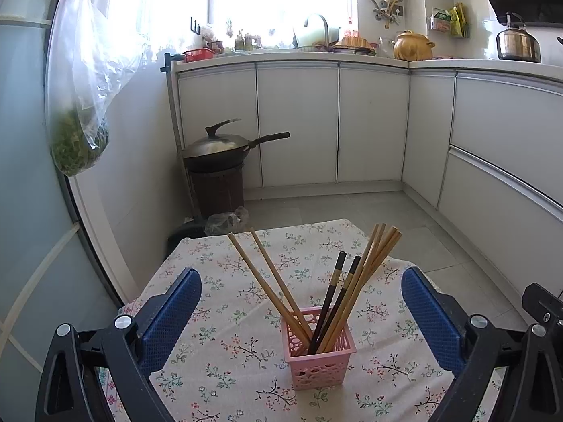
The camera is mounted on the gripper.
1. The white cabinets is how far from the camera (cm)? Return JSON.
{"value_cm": 119.1}
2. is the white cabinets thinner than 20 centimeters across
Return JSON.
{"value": false}
